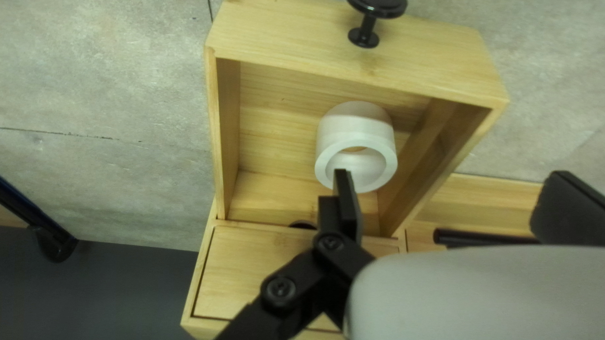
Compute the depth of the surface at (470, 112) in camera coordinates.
Close to 19.5cm.
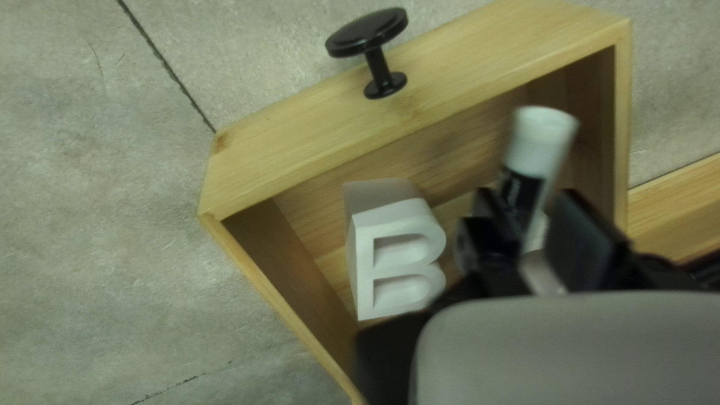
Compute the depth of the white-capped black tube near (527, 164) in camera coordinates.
Close to 13.3cm.
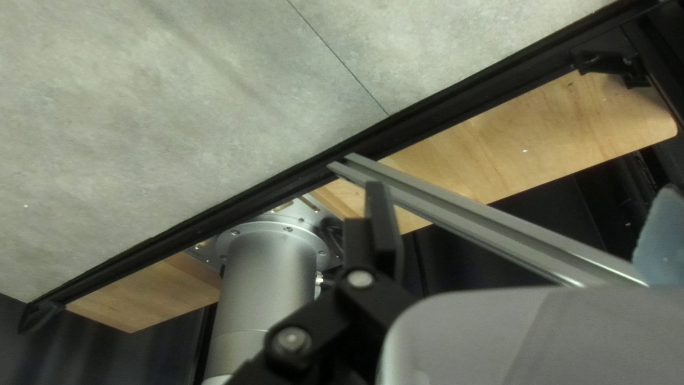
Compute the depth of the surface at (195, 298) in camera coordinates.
Close to 60.6cm.
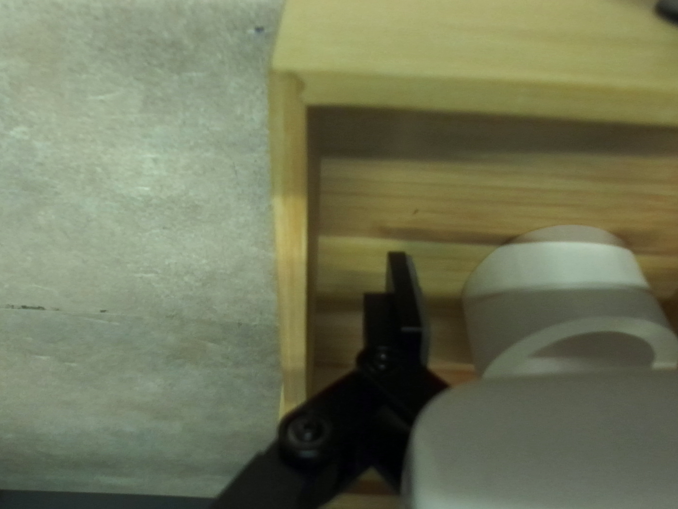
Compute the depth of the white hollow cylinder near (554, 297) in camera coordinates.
Close to 16.6cm.
